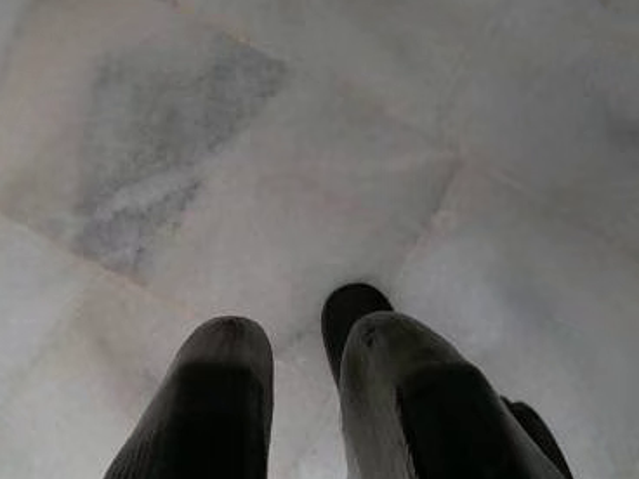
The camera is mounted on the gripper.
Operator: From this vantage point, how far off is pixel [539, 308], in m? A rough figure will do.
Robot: 0.67 metres, roughly.
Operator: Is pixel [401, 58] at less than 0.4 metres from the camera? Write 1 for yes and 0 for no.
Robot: 0
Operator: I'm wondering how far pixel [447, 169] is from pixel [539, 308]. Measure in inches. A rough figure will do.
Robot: Around 6 inches, point to point.
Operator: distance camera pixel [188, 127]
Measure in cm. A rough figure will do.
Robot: It's 69 centimetres away.
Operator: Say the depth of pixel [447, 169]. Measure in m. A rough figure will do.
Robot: Around 0.68 metres.
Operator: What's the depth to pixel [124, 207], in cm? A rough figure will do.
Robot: It's roughly 68 centimetres from the lens.
